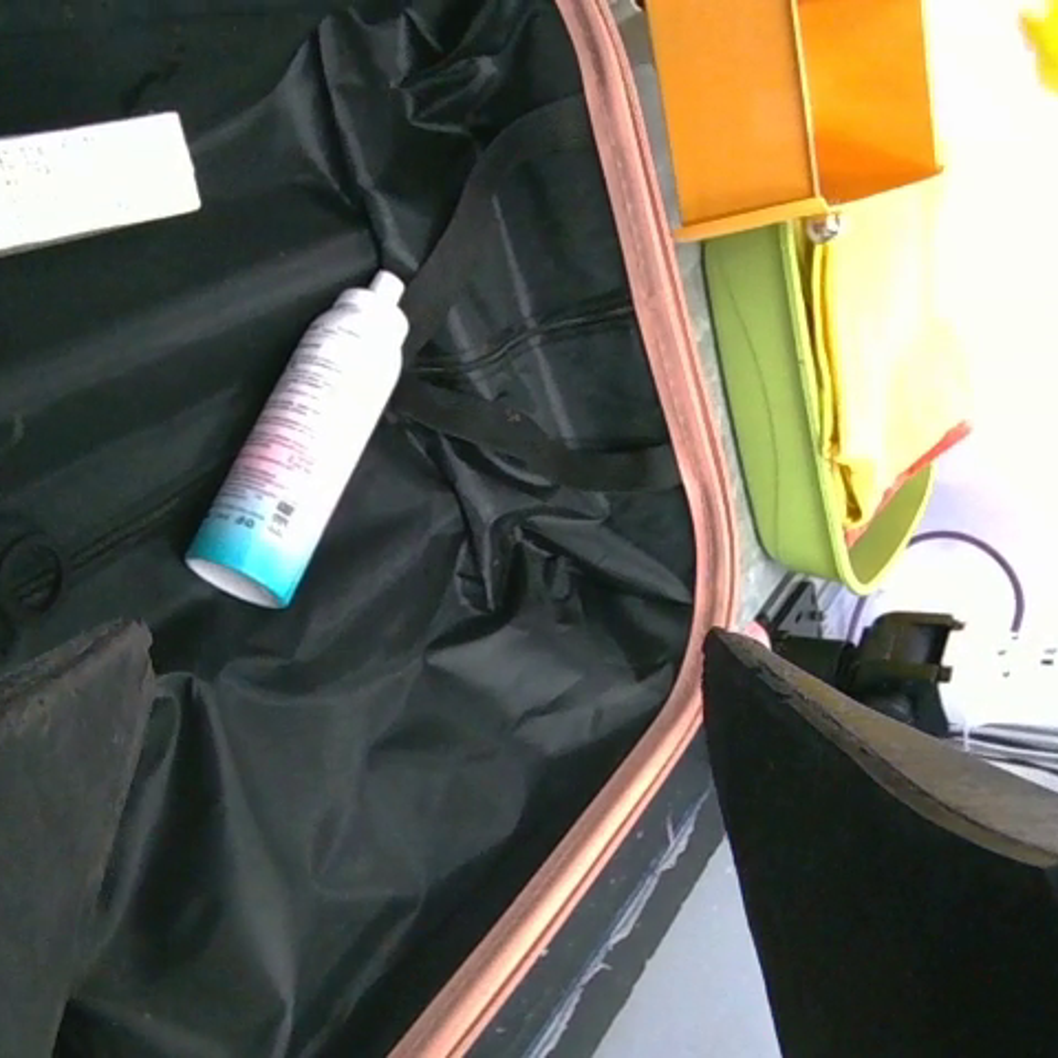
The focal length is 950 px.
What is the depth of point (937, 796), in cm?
8.3
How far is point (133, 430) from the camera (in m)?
0.354
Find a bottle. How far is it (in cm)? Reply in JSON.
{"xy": [272, 512], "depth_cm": 36.7}
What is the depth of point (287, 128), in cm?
40.6
